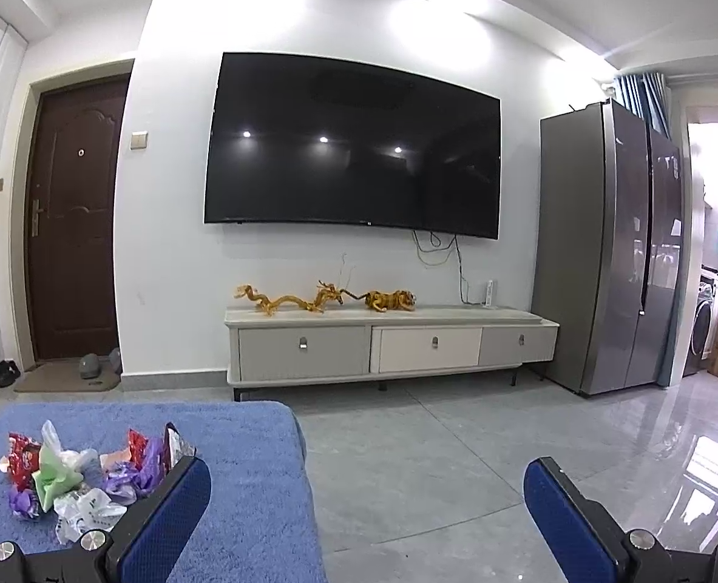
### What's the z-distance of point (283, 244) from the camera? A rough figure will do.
177 cm.

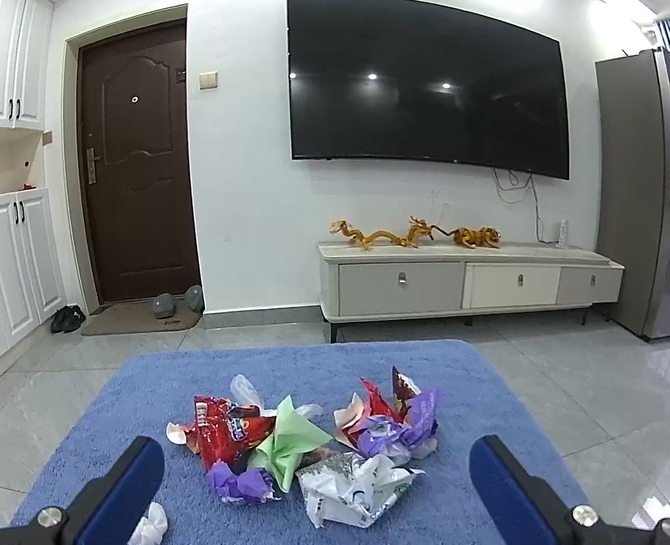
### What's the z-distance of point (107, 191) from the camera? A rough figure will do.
209 cm.

